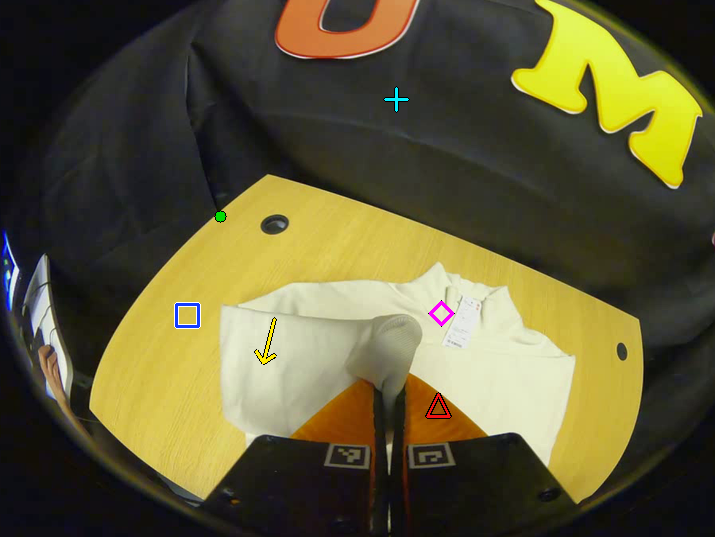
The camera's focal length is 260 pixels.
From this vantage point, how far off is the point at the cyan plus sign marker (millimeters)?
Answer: approx. 312 mm
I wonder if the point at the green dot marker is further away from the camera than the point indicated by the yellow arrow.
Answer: yes
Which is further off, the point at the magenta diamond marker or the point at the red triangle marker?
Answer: the point at the magenta diamond marker
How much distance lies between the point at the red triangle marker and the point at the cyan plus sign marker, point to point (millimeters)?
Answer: approx. 430 mm
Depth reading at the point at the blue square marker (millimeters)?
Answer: approx. 340 mm
